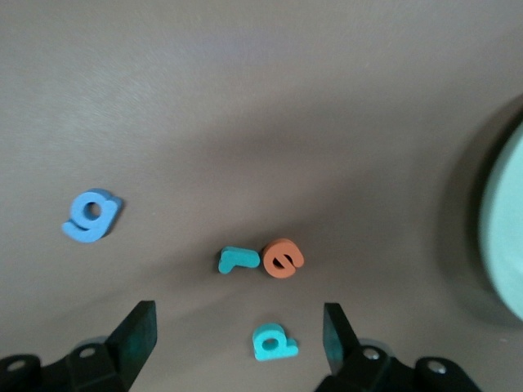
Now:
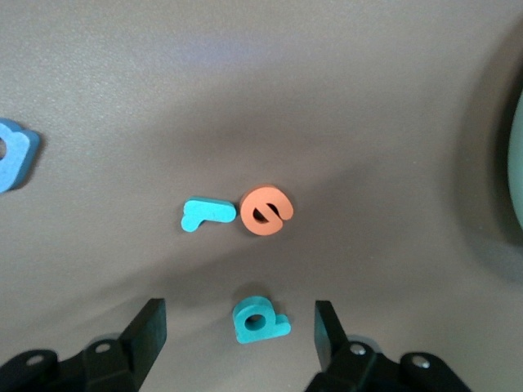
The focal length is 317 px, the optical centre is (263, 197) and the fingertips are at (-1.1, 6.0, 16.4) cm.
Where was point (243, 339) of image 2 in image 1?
[260, 357]
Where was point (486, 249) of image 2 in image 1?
[465, 294]
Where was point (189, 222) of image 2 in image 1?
[225, 266]
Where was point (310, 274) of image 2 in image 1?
[315, 308]
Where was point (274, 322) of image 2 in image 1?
[285, 345]
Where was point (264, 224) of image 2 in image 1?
[281, 269]
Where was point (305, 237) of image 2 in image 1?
[313, 279]
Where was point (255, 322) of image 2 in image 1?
[270, 344]
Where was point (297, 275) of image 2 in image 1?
[306, 308]
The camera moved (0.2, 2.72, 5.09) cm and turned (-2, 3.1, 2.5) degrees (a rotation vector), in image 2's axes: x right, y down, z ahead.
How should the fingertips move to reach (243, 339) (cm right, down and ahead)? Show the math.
Match in image 1: (260, 357)
Lens distortion: small
With the camera's turn undone = (260, 357) rotated by (2, -3.1, -2.5) degrees = (250, 344)
Parallax in x = 250 - 243 = 7 px, too small to triangulate
Depth ~ 17.9 cm
Right of the camera = (x - centre x) * depth / focal length = (243 - 263) * 17.9 / 317 = -1.1 cm
Down from the camera = (y - centre y) * depth / focal length = (339 - 197) * 17.9 / 317 = 8.0 cm
From the fingertips = (right, down, depth) - fingertips = (-1.1, 8.0, 17.9) - (-1.1, 6.0, 16.4) = (0.0, 2.0, 1.5) cm
Between the fingers? no
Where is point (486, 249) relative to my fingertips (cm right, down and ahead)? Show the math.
Match in image 1: (465, 294)
Lens distortion: small
With the camera's turn undone = (465, 294) rotated by (2, -3.1, -2.5) degrees = (444, 271)
Parallax in x = 444 - 486 = -42 px
Pixels from centre = 444 - 263 = 181 px
Depth = (focal length * move right - pixels from centre * move ahead) / parallax = (317 * 0.2 - 181 * 5.09) / (-42) = (63.4 - 921.29) / (-42) = -857.89 / (-42) = 20.4 cm
Right of the camera ~ 14.5 cm
Down from the camera ~ 3.4 cm
From the fingertips = (right, down, depth) - fingertips = (14.5, 3.4, 20.4) - (-1.1, 6.0, 16.4) = (15.6, -2.6, 4.0) cm
Between the fingers? no
